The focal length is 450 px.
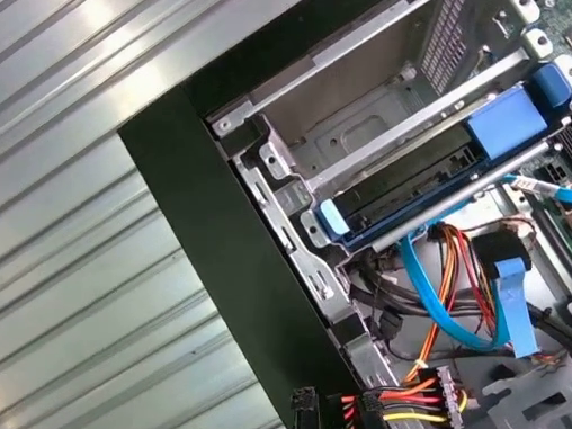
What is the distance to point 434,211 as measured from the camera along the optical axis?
19.8cm

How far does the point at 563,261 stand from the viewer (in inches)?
12.34

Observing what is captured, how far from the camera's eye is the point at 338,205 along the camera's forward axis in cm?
19.9

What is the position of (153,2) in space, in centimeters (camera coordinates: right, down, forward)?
(-11.3, -18.0, 39.0)

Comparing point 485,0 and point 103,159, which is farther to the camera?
point 103,159

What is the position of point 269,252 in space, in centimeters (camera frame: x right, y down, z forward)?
(-0.7, 1.6, 18.3)

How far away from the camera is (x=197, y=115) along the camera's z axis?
19.0 cm

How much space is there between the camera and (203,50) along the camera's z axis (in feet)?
1.247

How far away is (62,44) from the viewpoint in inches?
15.78

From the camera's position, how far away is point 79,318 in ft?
1.263

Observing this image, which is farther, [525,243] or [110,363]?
[110,363]

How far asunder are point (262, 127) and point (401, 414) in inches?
5.00

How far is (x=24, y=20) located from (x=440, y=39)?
361 millimetres

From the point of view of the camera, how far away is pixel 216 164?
7.40 inches

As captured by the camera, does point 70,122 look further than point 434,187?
Yes

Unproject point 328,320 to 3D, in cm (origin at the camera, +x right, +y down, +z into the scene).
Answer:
(1.7, 4.4, 18.2)

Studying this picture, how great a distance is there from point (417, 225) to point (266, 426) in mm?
238

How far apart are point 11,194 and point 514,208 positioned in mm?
421

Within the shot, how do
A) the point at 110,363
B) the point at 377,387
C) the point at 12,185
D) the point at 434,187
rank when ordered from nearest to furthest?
1. the point at 377,387
2. the point at 434,187
3. the point at 110,363
4. the point at 12,185

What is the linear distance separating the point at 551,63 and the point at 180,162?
157mm

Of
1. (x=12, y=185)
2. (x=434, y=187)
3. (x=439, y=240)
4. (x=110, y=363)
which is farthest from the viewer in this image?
(x=12, y=185)

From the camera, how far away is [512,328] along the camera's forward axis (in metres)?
0.142

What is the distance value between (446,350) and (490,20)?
0.747 feet
